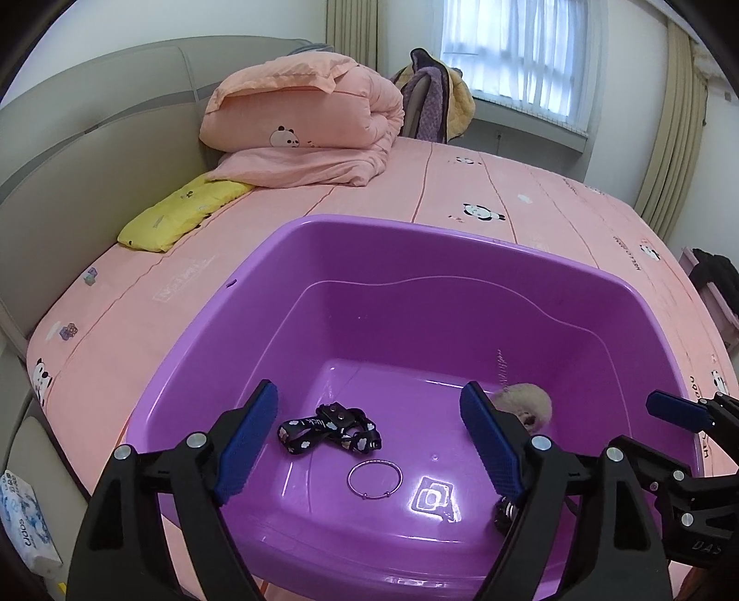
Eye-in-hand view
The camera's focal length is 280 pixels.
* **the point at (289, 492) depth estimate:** 23.3 cm
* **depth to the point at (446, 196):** 76.3 cm
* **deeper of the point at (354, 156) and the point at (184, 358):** The point at (354, 156)
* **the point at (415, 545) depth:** 19.6 cm
